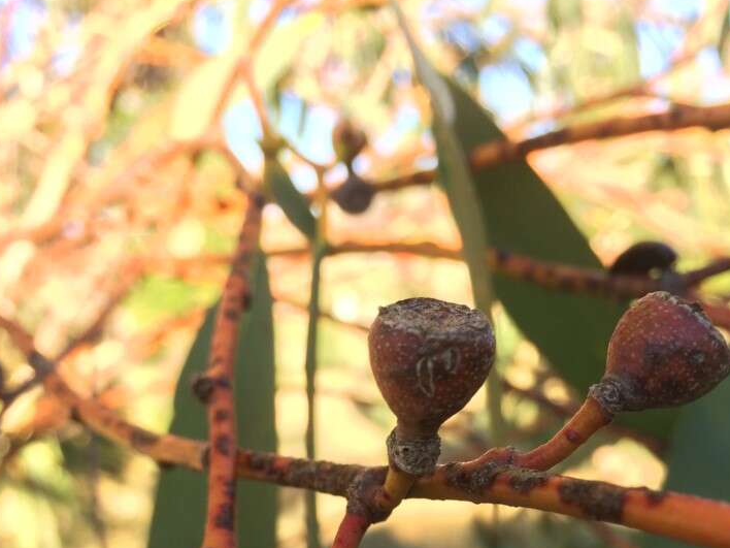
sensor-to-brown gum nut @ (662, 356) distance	11.2 centimeters
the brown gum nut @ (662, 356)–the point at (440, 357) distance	1.6 centimeters
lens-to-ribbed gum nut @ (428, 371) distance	10.9 centimeters
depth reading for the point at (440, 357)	10.9 centimeters
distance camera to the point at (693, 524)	10.3 centimeters
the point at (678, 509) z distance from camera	10.4 centimeters
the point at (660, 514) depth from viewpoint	10.4 centimeters
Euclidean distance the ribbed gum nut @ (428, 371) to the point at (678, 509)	1.9 centimeters
